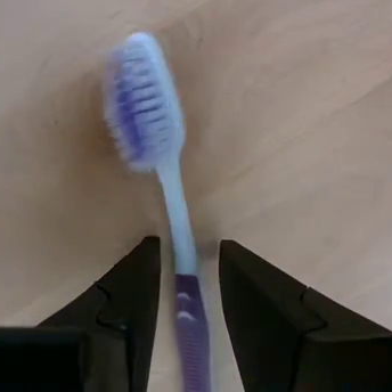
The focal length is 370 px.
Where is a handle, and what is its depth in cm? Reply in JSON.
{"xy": [180, 227], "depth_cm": 10.0}
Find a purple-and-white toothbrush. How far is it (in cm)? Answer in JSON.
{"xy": [151, 107], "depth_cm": 8.7}
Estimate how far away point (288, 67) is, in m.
0.10
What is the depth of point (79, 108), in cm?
9.0
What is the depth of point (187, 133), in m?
0.10
